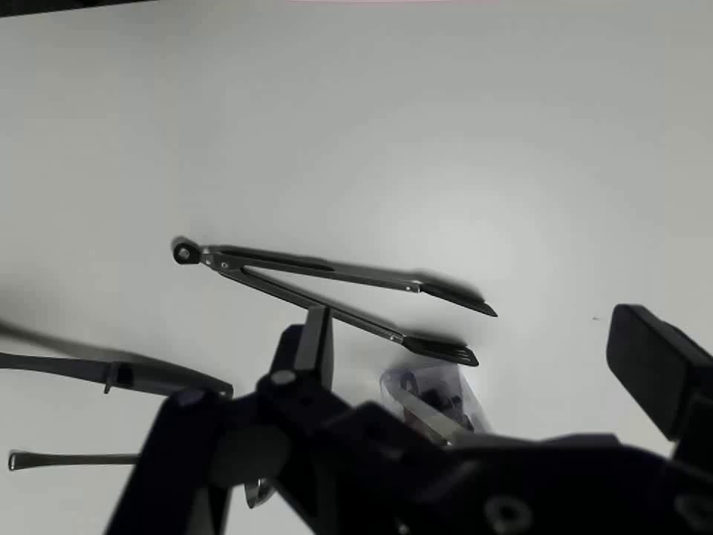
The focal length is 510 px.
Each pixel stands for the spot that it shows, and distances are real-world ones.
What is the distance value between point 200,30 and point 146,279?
0.260 meters

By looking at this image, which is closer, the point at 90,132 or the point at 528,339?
the point at 90,132

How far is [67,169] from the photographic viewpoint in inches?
20.52

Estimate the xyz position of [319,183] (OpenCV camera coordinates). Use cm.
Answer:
(-3.8, -8.8, 53.1)

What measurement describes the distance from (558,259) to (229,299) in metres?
0.370

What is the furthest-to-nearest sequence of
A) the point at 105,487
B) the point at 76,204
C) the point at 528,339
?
the point at 105,487
the point at 528,339
the point at 76,204

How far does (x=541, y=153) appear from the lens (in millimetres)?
530

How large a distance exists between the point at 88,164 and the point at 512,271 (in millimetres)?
459

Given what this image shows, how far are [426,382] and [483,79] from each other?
1.099ft

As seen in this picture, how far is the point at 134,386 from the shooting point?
562 mm

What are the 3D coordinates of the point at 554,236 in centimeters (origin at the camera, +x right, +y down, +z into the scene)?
(22.0, -3.4, 55.7)

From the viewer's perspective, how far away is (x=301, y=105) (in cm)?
50.8

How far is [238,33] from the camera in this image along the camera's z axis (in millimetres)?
488

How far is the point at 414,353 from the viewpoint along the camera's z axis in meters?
0.590

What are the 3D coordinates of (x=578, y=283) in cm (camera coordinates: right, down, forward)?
(25.4, 1.8, 57.4)

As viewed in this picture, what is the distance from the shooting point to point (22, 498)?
631 millimetres

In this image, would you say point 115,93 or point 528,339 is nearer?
point 115,93

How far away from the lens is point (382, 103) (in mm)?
510

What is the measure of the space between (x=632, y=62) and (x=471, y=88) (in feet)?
0.546

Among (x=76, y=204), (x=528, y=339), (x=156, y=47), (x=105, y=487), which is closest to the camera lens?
(x=156, y=47)

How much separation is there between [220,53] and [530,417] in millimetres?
540

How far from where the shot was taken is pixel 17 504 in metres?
0.632
